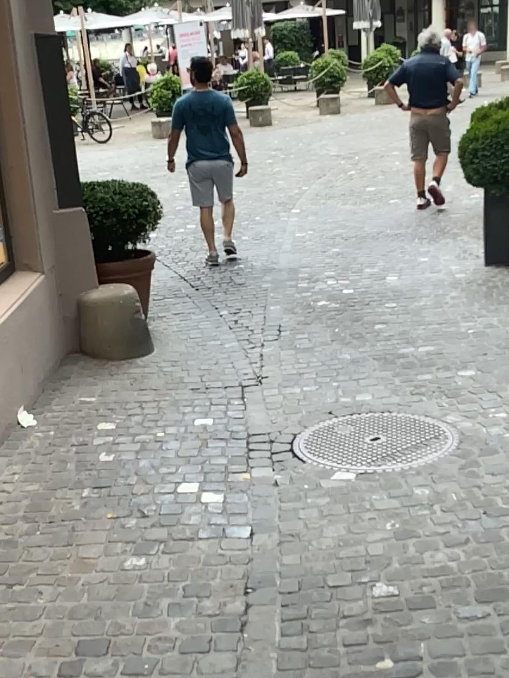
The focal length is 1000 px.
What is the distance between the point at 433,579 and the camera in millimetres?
3161

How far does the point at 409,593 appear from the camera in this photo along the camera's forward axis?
3.10 m

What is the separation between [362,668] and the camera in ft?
9.03

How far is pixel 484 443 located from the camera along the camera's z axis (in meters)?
4.25

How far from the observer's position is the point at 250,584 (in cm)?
325

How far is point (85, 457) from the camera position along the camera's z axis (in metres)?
4.39

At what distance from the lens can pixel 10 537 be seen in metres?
3.64

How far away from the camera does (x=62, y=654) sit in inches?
115

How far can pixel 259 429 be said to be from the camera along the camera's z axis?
15.2 ft
